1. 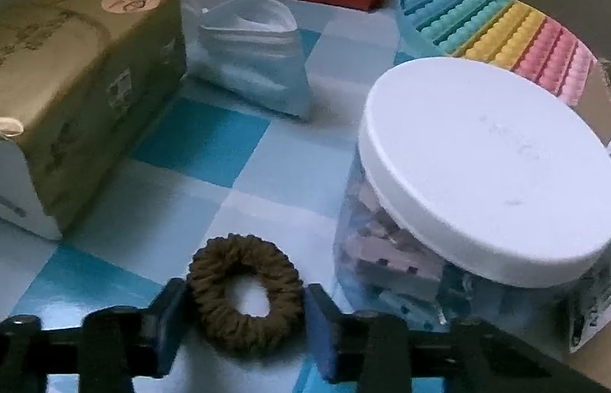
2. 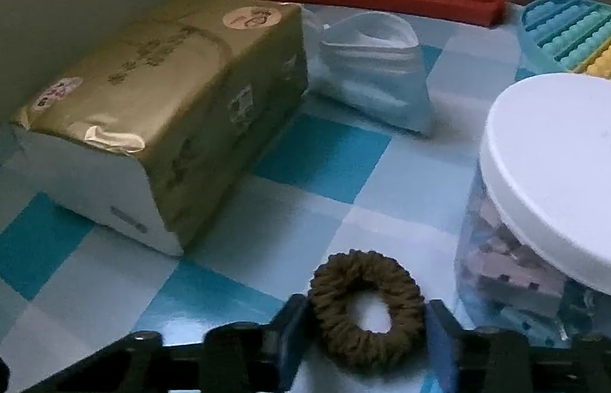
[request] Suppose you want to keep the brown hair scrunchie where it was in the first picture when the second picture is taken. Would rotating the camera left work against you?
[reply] yes
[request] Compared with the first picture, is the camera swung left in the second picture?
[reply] yes
